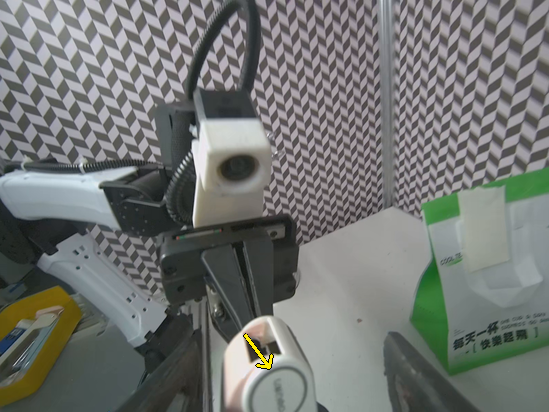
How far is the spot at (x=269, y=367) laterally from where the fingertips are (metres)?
Left 0.003 m
